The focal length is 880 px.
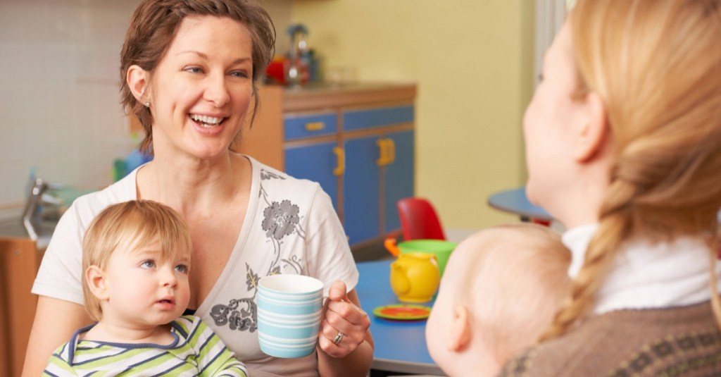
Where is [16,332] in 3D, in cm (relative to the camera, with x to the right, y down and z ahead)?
(-122, 51, 311)

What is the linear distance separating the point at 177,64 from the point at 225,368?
1.86ft

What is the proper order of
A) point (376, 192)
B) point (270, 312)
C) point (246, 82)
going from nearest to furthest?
1. point (270, 312)
2. point (246, 82)
3. point (376, 192)

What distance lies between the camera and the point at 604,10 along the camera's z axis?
0.81 m

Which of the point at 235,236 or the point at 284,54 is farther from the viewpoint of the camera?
the point at 284,54

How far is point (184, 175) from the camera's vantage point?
1.71 m

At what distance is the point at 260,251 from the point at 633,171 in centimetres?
104

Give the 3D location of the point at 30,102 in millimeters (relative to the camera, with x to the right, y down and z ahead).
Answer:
(-1402, -365, 3730)

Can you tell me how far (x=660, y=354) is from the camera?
80 cm

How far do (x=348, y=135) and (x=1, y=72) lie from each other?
221cm

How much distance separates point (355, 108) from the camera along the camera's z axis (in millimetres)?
5363

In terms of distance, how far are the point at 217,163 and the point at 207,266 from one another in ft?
0.67

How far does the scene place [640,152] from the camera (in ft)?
2.56

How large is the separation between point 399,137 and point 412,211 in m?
2.82

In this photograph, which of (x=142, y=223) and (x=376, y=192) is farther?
(x=376, y=192)

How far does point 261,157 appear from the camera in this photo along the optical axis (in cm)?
479

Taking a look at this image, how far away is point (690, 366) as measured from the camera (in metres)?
0.80

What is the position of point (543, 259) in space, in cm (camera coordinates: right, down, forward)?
(19, 8, 93)

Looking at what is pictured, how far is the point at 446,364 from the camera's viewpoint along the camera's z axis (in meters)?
1.02

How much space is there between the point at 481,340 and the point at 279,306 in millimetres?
427

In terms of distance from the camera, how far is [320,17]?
6227mm

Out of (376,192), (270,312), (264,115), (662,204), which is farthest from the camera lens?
(376,192)

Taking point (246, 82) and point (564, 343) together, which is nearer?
point (564, 343)
